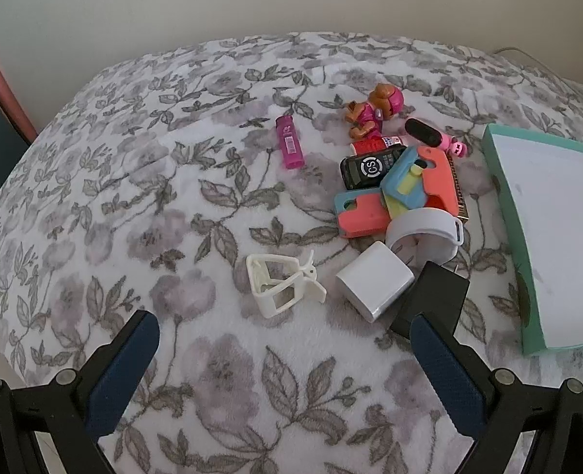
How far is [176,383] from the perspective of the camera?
0.202m

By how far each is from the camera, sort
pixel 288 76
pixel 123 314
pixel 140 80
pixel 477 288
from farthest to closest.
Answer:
pixel 140 80 > pixel 288 76 > pixel 123 314 > pixel 477 288

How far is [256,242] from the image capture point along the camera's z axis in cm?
25.9

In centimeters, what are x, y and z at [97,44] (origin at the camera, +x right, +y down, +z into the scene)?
(-57.0, -56.5, 60.3)

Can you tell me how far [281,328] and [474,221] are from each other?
7.65 inches

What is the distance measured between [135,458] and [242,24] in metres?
0.728

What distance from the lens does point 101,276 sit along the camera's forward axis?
0.866 ft

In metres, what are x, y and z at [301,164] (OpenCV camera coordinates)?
(0.010, -0.073, 0.294)

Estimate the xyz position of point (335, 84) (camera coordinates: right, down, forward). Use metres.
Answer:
(0.058, -0.198, 0.351)

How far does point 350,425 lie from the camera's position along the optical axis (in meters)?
0.172

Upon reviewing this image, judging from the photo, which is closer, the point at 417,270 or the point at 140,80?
the point at 417,270

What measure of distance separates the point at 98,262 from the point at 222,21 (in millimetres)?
560

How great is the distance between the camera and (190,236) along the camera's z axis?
0.894 feet

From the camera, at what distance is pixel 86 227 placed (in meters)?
0.305

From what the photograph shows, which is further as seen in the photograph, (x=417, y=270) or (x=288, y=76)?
(x=288, y=76)

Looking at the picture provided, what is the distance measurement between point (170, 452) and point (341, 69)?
1.607ft

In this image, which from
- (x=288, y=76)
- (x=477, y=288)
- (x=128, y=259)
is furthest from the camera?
(x=288, y=76)

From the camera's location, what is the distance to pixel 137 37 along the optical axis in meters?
0.574

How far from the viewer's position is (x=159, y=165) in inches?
13.12

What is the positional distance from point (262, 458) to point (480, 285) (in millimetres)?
212

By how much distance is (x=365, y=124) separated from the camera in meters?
0.291

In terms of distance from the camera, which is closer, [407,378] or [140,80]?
[407,378]

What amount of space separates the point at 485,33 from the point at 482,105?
0.848 feet
